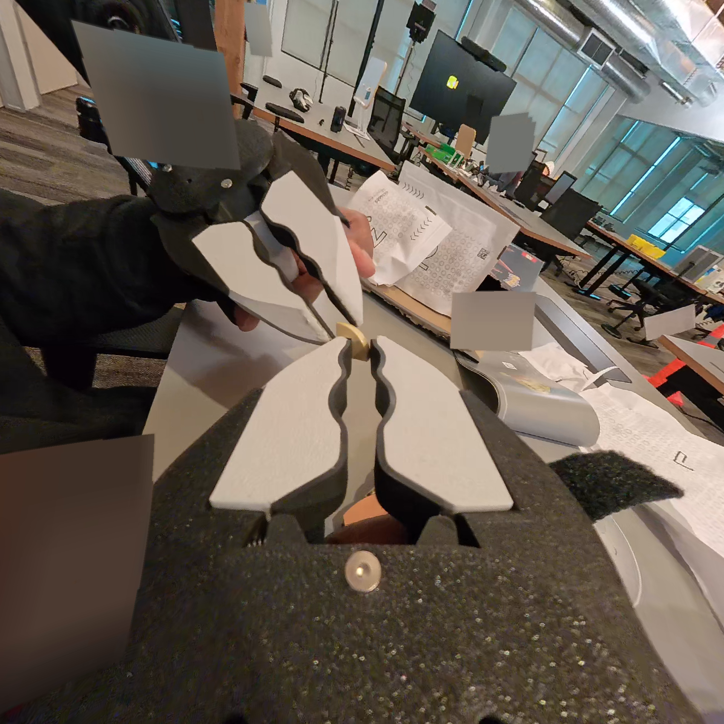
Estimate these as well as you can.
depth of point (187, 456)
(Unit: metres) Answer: 0.07
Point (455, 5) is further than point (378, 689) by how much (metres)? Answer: 4.78
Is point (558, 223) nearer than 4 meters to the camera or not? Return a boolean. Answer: true
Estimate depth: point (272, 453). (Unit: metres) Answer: 0.07
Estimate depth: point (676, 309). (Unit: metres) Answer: 3.20
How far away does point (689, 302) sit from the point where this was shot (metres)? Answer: 3.39
